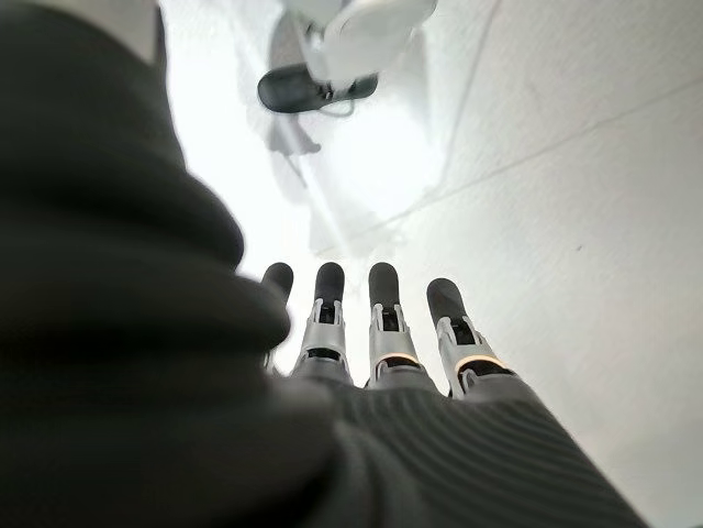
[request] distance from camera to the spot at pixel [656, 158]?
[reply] 19.6 in
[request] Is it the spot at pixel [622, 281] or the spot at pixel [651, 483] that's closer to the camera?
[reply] The spot at pixel [622, 281]
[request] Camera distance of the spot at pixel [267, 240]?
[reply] 24.6 in
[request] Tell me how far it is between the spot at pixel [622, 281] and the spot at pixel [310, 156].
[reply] 23.1 in
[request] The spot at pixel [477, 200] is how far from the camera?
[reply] 21.8 in
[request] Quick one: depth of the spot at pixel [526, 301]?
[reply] 23.6 in
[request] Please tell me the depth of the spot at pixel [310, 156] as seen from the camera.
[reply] 22.2 in
